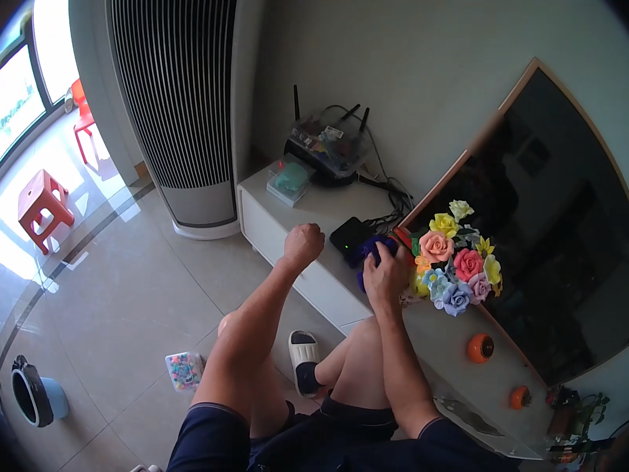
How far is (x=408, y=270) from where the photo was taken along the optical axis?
46.8cm

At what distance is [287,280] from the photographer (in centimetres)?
43.3

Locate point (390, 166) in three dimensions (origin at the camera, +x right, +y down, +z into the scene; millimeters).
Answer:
(230, -208, 684)

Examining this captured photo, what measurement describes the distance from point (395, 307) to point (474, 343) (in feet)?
1.184

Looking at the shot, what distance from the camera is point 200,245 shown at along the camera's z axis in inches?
36.46

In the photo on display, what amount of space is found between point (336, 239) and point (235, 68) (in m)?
0.469

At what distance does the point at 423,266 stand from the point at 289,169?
0.388 m

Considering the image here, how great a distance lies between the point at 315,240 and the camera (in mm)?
503

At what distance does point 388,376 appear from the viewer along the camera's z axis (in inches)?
15.80

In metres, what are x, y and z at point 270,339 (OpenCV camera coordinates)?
(-0.075, 0.173, 0.373)

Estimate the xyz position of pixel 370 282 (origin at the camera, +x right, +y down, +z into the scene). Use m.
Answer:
(0.105, 0.087, 0.441)

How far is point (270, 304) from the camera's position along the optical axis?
38.8 centimetres

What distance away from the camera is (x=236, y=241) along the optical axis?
977 mm

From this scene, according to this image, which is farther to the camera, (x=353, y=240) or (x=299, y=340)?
(x=299, y=340)

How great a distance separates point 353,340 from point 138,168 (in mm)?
1249

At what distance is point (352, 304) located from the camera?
30.21 inches

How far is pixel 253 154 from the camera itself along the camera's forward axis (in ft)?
2.802

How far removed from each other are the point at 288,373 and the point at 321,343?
174 mm

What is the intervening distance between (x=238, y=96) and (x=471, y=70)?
57.5 cm
